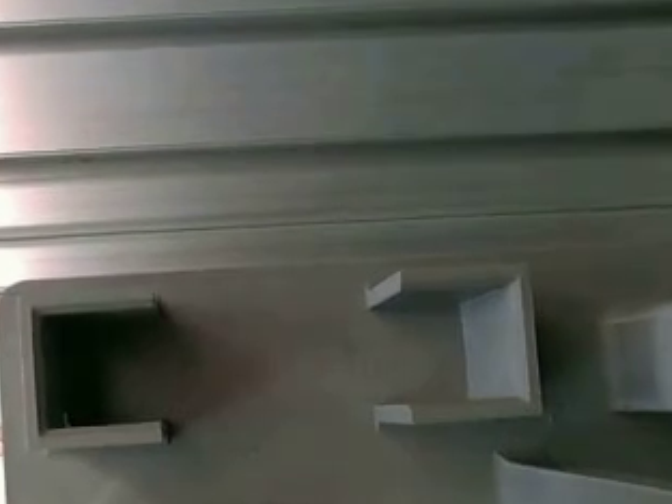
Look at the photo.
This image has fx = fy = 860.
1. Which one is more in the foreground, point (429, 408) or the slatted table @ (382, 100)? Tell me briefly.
That would be point (429, 408).
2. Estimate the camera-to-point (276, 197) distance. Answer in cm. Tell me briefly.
About 26.3cm.
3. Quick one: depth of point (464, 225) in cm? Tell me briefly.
About 27.1cm from the camera.
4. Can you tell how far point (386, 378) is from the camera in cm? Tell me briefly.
Roughly 25.1cm from the viewpoint.
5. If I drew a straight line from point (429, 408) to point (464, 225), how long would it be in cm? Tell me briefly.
About 7.7cm apart.
